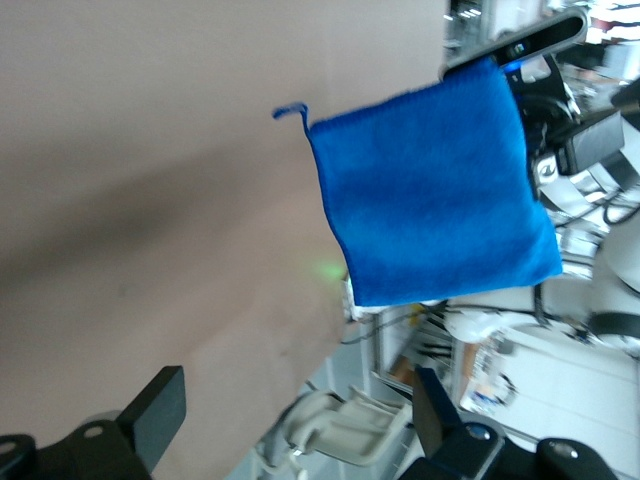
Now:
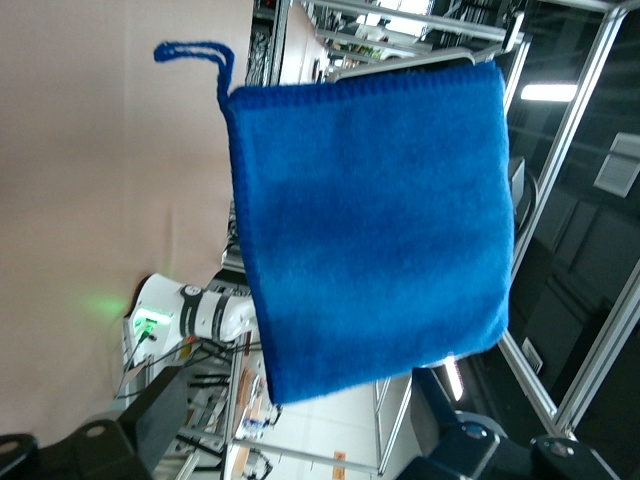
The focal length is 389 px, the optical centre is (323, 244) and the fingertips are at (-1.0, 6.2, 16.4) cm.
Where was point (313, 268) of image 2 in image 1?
[364, 221]
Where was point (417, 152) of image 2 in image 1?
[425, 141]
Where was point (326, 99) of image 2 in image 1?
[363, 117]
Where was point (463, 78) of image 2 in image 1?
[453, 84]
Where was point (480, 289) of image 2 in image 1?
[506, 235]
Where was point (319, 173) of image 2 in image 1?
[368, 162]
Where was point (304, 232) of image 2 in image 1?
[358, 199]
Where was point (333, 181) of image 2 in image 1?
[377, 166]
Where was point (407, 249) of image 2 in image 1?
[428, 206]
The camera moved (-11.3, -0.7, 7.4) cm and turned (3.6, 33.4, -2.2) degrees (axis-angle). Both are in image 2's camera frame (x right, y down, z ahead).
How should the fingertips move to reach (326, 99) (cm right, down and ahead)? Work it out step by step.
Match in image 1: (363, 117)
Lens distortion: small
Corrected for the turn = (363, 117) rotated by (-3.6, -33.4, 2.2) degrees = (127, 128)
Disparity in x = 127 - 326 = -199 px
Pixels from centre = 127 - 323 = -196 px
Depth = (focal length * move right - pixels from centre * move ahead) / disparity = (389 * (-11.3) - (-196) * 7.4) / (-199) = (-4395.7 - (-1450.4)) / (-199) = -2945.3 / (-199) = 14.8 cm
Right of the camera = (x - centre x) * depth / focal length = (326 - 323) * 14.8 / 389 = 0.1 cm
Down from the camera = (y - centre y) * depth / focal length = (99 - 244) * 14.8 / 389 = -5.5 cm
From the fingertips = (right, down, depth) - fingertips = (0.1, -5.5, 14.8) - (-1.0, 6.2, 16.4) = (1.1, -11.7, -1.6) cm
Would the fingertips close on that exact spot? no
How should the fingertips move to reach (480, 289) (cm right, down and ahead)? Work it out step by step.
Match in image 1: (506, 235)
Lens distortion: small
Corrected for the turn = (506, 235) rotated by (-3.6, -33.4, 2.2) degrees = (267, 262)
Disparity in x = 267 - 480 = -213 px
Pixels from centre = 267 - 323 = -56 px
Depth = (focal length * move right - pixels from centre * move ahead) / disparity = (389 * (-11.3) - (-56) * 7.4) / (-213) = (-4395.7 - (-414.4)) / (-213) = -3981.3 / (-213) = 18.7 cm
Right of the camera = (x - centre x) * depth / focal length = (480 - 323) * 18.7 / 389 = 7.5 cm
Down from the camera = (y - centre y) * depth / focal length = (289 - 244) * 18.7 / 389 = 2.2 cm
From the fingertips = (right, down, depth) - fingertips = (7.5, 2.2, 18.7) - (-1.0, 6.2, 16.4) = (8.5, -4.0, 2.3) cm
Would the fingertips close on that exact spot? no
